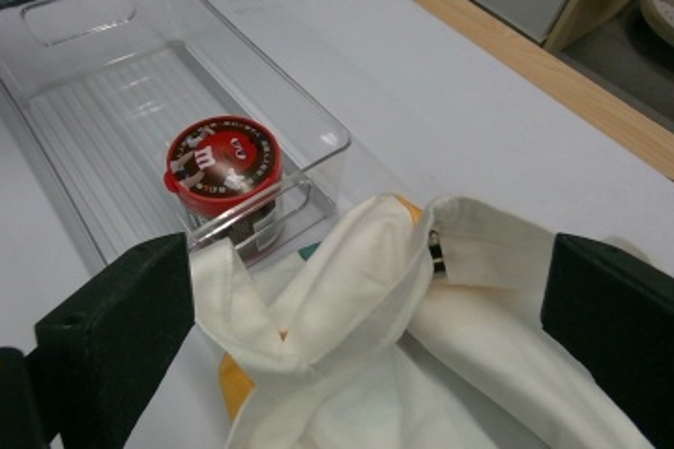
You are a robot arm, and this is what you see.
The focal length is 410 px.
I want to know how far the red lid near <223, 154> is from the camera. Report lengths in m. The camera is 0.230 meters from the red lid near <223, 154>.
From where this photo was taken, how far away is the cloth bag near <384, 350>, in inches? It's 8.5 inches away.
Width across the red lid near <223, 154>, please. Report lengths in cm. It measures about 6.6 centimeters.
